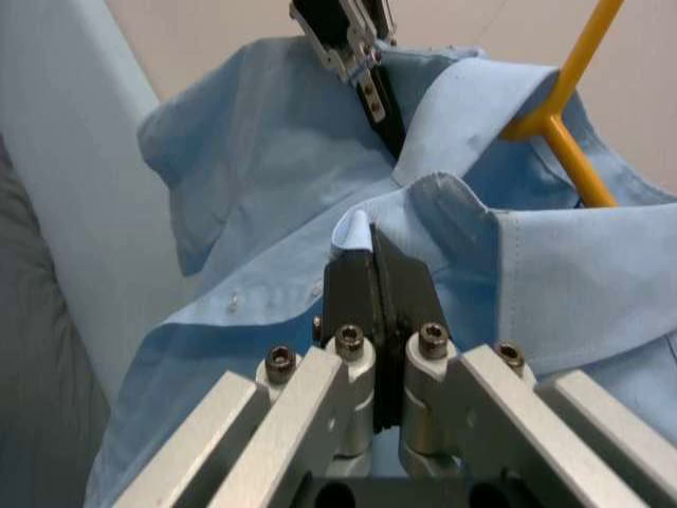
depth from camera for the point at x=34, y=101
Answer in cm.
97.3 cm
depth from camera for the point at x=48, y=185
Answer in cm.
91.6 cm
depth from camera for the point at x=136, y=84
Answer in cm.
94.0 cm
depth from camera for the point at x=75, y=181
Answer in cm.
89.5 cm
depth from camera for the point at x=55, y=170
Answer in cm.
91.7 cm
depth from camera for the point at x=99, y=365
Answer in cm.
79.6 cm
